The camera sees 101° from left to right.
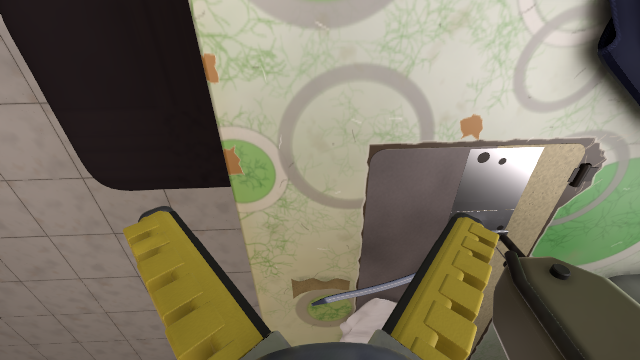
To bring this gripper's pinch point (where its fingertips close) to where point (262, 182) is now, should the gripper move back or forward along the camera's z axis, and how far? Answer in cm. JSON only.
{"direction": "forward", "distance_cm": 10.1}

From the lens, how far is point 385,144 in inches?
8.16

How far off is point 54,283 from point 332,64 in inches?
76.51

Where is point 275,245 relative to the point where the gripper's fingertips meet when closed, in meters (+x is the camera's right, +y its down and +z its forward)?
(-0.043, 0.044, 0.140)

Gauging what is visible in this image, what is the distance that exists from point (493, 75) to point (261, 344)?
0.693ft

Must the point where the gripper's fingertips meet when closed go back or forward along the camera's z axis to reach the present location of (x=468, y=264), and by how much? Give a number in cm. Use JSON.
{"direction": "back", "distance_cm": 2.9}

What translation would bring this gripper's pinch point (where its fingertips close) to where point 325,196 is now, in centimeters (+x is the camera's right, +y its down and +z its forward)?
(0.6, -0.7, 11.1)

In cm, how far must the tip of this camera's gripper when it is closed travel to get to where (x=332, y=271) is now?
18.1

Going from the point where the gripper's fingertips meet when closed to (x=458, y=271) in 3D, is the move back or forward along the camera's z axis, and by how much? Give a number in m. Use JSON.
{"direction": "back", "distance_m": 0.031}

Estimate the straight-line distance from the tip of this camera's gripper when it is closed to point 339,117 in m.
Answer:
0.101

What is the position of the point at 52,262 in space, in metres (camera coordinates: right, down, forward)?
(-1.315, 0.405, 1.300)

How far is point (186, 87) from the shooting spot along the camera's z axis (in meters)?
0.428

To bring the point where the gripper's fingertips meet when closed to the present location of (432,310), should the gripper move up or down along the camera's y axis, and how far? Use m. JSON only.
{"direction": "down", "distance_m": 0.017}

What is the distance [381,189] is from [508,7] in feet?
0.479

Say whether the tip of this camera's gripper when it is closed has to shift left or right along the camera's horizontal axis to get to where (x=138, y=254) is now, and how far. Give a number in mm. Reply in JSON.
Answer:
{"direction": "left", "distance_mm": 59}

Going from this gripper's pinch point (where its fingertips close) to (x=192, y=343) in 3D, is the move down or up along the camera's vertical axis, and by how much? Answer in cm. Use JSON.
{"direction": "down", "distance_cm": 1.9}

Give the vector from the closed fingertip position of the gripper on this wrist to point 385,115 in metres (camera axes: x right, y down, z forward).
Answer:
(0.049, -0.069, 0.074)

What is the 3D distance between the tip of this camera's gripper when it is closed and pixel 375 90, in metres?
0.113

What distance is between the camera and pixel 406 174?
0.727 feet

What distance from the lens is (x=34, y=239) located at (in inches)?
47.95
